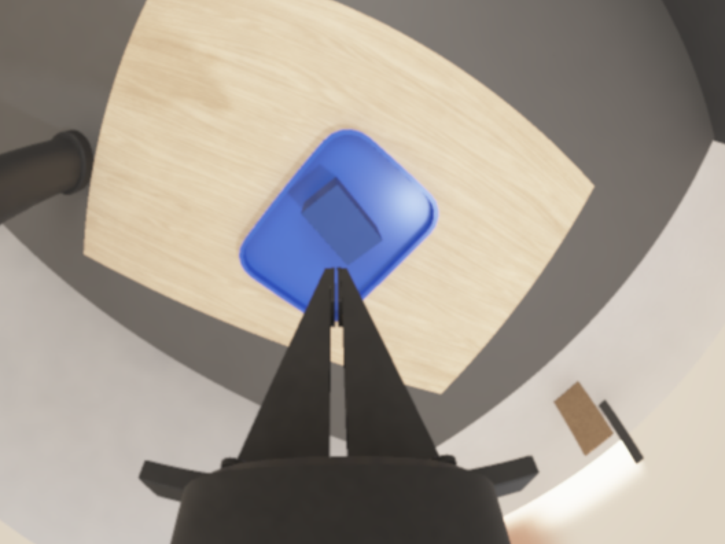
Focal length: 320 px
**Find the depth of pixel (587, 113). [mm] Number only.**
322

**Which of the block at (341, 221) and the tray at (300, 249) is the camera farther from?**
tray

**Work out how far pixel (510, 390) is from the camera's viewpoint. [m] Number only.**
0.562

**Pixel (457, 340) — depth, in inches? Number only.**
18.7

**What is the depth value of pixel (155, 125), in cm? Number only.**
28.5

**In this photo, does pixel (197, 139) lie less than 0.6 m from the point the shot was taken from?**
yes

